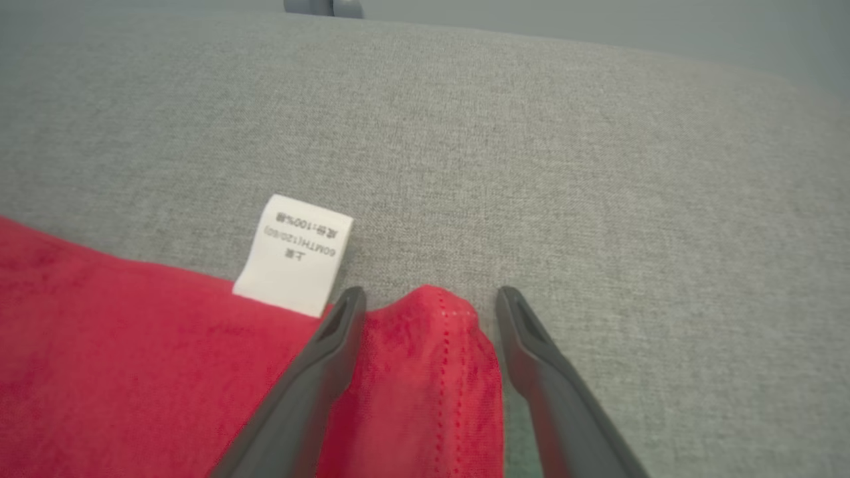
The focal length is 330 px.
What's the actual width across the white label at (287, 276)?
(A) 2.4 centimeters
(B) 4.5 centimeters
A
